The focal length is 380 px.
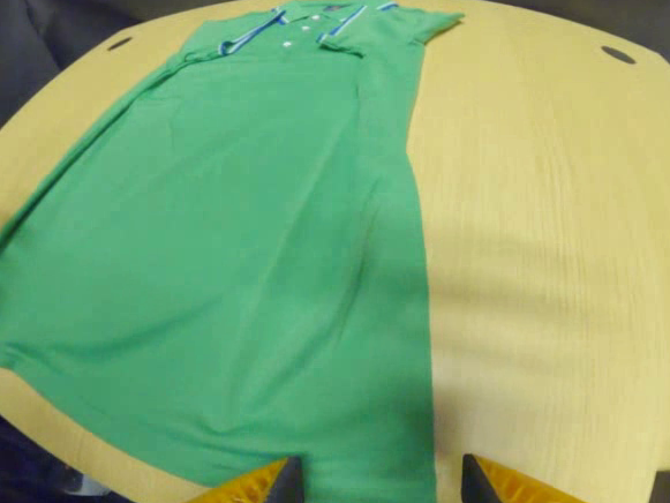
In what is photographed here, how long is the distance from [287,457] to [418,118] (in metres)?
0.252

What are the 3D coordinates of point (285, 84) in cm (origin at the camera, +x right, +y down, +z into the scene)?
(-4.5, -16.2, 28.7)

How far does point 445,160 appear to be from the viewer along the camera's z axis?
225 mm

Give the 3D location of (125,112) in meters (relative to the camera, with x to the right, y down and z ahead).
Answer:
(-0.206, -0.162, 0.300)

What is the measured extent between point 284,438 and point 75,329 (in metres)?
0.148

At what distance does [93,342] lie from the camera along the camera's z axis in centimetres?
17.7

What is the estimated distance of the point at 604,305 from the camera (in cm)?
16.0

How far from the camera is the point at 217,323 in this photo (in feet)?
0.582

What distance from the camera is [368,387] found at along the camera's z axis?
0.155 m

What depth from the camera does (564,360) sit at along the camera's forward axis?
149mm

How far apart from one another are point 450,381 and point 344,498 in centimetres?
7.9

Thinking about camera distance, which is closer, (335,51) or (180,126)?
(180,126)

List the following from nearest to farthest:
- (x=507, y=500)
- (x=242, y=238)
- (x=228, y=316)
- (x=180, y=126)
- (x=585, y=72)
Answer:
(x=507, y=500) → (x=228, y=316) → (x=242, y=238) → (x=180, y=126) → (x=585, y=72)

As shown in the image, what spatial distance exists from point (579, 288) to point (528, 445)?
0.319ft

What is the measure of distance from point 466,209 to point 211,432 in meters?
0.188

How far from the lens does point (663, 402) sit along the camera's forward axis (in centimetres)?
12.4

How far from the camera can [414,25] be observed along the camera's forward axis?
0.345 metres

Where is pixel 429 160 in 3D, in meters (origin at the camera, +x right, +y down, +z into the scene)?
(0.058, -0.066, 0.226)

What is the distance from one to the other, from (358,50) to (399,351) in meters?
0.307

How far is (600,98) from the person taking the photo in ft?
0.869

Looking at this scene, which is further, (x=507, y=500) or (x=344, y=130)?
(x=344, y=130)

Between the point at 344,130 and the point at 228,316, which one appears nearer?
the point at 228,316

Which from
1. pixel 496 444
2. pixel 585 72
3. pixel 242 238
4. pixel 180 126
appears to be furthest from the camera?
pixel 585 72
